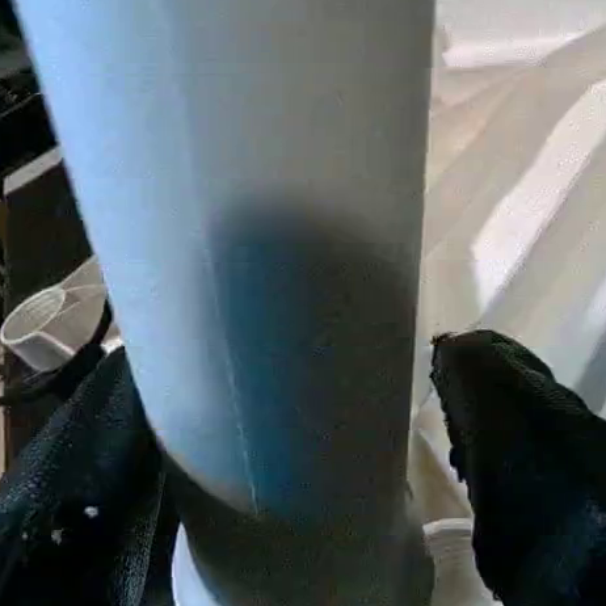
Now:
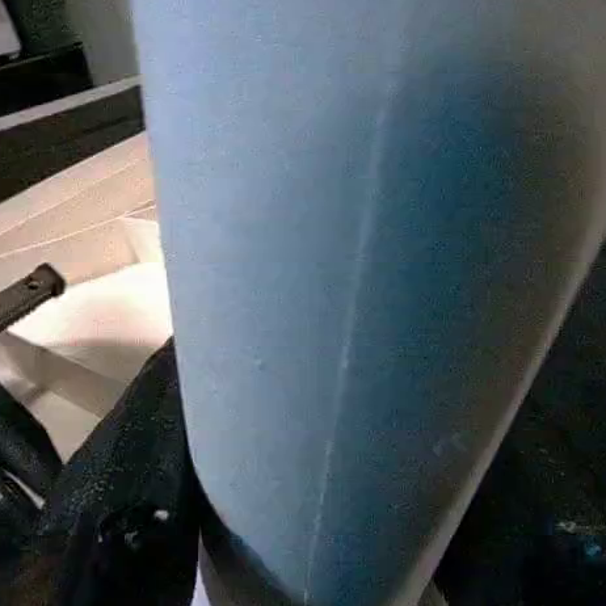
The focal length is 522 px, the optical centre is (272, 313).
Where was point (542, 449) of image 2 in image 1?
on the gripper
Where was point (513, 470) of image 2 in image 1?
on the gripper
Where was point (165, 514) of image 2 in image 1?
on the gripper
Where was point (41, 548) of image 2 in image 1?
on the gripper
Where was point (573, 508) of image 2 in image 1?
on the gripper
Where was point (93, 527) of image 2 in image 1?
on the gripper
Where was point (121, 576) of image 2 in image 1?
on the gripper
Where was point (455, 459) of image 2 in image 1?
on the gripper
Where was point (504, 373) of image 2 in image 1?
on the gripper
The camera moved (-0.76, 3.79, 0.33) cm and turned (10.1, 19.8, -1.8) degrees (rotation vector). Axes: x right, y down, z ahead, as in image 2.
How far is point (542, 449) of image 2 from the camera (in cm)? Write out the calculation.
Same point in image 1: it moves with the camera, so can't triangulate
Depth by eye: about 7.3 cm
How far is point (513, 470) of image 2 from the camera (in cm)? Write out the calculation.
Same point in image 1: it moves with the camera, so can't triangulate
Depth by eye: about 7.1 cm
